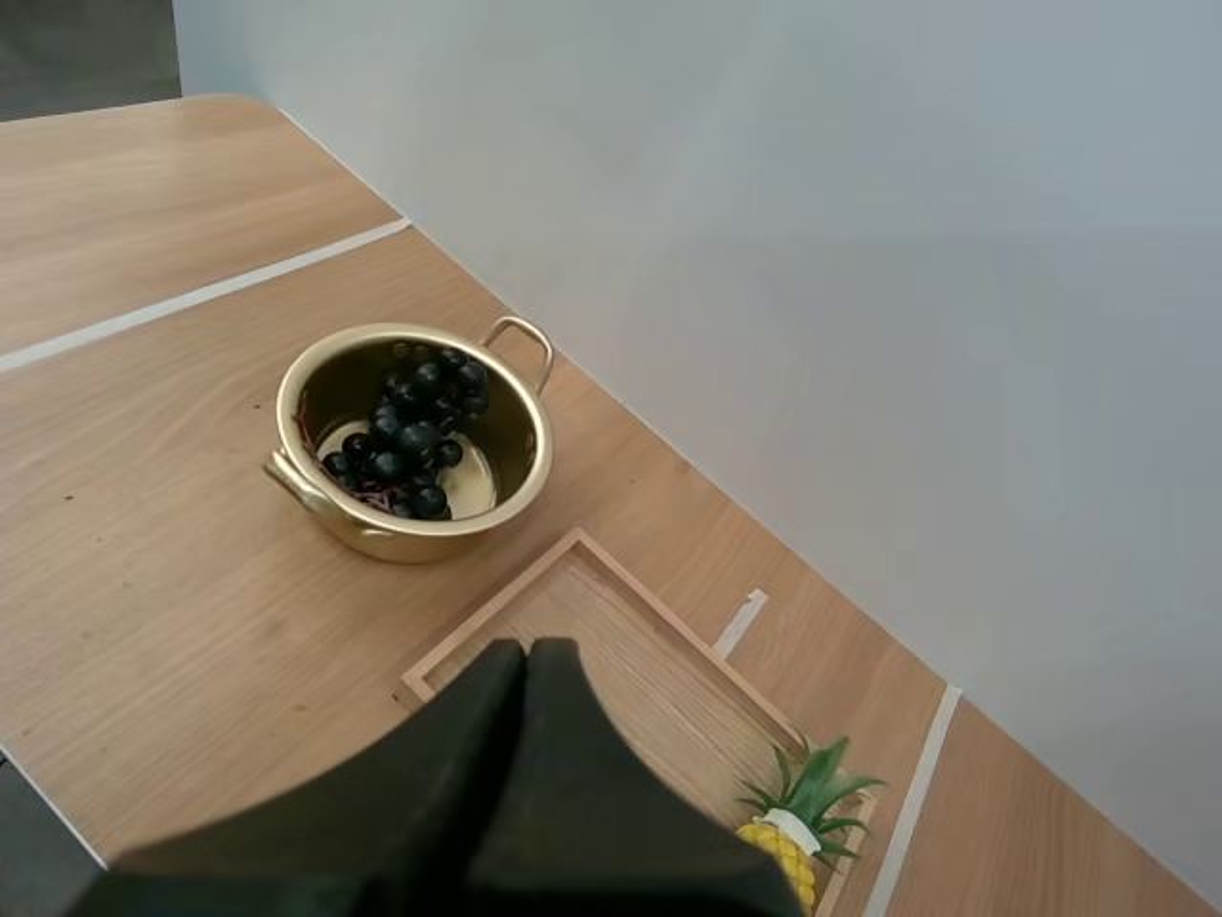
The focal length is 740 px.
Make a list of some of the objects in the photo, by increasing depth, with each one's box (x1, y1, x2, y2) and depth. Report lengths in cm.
1. yellow pineapple: [737, 737, 882, 911], 39.1 cm
2. wooden tray: [403, 529, 852, 917], 46.9 cm
3. gold metal pot: [263, 317, 554, 564], 47.6 cm

